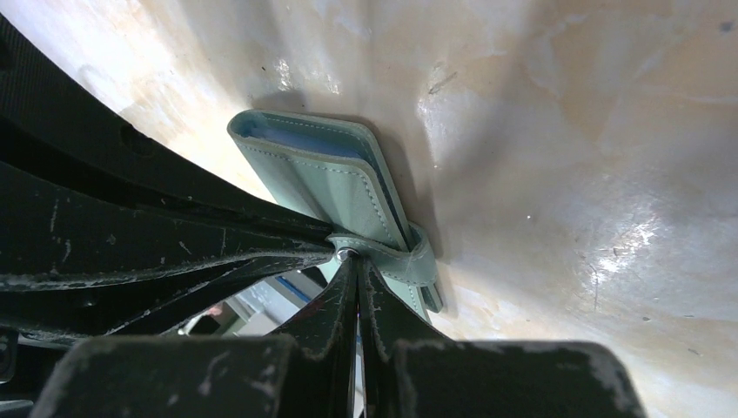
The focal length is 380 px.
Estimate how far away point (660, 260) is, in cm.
8.2
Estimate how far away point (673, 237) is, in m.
0.076
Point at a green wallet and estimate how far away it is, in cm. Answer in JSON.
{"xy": [313, 156], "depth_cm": 12.0}
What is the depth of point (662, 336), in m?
0.097
